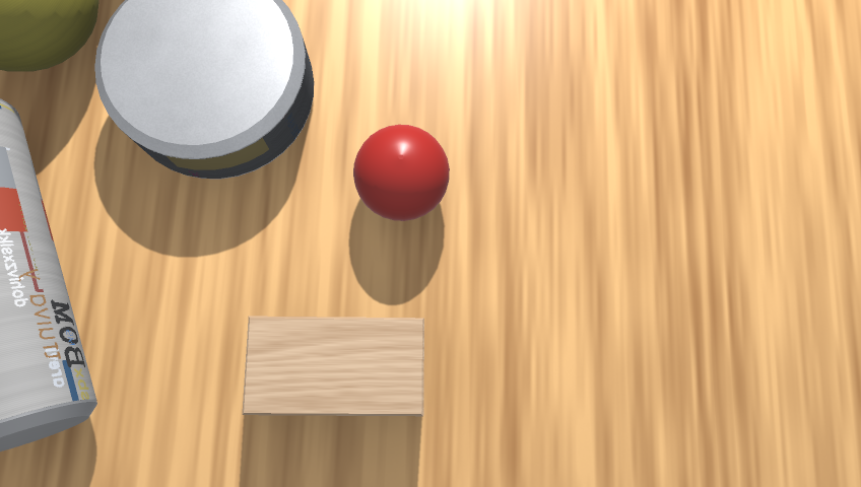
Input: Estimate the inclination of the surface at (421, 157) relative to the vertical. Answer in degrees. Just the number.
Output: 66
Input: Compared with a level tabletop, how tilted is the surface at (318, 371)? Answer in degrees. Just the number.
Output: 0
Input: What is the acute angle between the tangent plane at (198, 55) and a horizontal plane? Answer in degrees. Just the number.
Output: 0
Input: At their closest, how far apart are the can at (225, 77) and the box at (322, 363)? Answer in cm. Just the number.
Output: 6.4
